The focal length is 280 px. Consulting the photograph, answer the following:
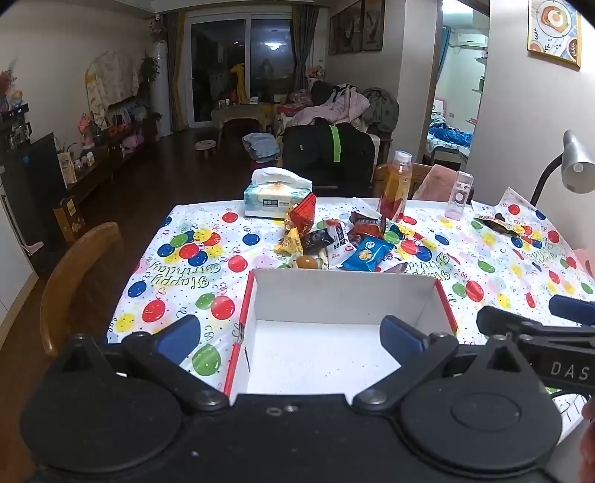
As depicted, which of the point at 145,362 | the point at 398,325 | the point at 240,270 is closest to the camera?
the point at 145,362

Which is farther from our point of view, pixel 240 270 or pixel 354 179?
pixel 354 179

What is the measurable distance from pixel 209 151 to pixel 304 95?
198.7cm

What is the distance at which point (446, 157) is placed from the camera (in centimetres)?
308.8

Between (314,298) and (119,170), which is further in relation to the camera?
(119,170)

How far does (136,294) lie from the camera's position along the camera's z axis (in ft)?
1.518

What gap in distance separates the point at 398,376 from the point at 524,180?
50.17 inches

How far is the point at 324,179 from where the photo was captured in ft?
7.035

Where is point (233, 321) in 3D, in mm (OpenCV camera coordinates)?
(-96, 112, 435)

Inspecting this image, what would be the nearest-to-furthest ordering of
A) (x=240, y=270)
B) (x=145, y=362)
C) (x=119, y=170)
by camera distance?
(x=145, y=362) → (x=240, y=270) → (x=119, y=170)

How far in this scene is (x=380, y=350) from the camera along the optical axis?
0.399 meters

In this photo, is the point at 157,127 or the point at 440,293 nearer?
the point at 440,293

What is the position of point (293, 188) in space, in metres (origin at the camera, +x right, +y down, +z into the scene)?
(0.004, -0.154, 0.657)

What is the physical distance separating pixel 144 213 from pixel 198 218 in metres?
1.734

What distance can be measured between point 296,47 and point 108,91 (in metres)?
3.089

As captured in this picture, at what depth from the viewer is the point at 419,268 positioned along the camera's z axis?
0.553 metres

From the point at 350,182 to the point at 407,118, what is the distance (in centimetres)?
79.4

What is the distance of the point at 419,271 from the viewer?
21.55 inches

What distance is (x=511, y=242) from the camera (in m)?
0.642

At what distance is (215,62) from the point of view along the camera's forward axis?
3.854 metres

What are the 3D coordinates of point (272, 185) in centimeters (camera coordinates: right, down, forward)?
(-4.7, -16.4, 66.1)

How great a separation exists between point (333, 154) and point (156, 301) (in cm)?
182.9

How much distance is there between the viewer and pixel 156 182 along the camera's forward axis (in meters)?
2.552
